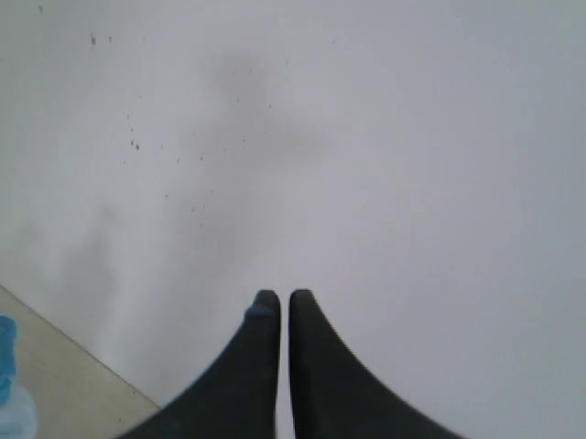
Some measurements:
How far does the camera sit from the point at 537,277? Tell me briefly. Looks like 41.3 cm.
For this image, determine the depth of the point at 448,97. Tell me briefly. Maybe 40.7 cm.
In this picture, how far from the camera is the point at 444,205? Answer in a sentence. It's roughly 43.1 cm from the lens.
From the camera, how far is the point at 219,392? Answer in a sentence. The depth is 7.0 cm.
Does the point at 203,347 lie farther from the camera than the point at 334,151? yes
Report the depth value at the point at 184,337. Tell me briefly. Approximately 59.0 cm.
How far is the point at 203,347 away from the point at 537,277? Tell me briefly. 39.5 cm or so.
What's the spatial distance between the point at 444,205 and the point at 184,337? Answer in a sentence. My estimate is 37.0 cm.
